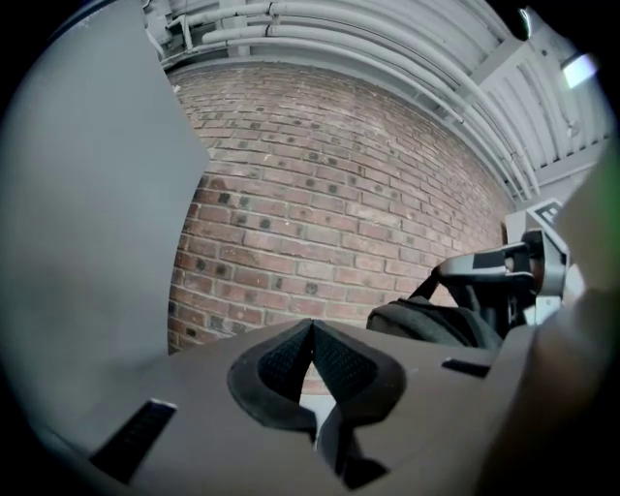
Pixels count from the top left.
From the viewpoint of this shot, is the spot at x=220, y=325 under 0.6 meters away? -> Yes.
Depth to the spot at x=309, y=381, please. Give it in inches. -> 16.4
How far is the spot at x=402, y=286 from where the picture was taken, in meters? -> 0.498
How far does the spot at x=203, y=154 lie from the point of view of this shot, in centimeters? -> 35.3
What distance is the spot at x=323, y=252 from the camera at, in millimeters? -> 470
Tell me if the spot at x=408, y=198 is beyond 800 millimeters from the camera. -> No.
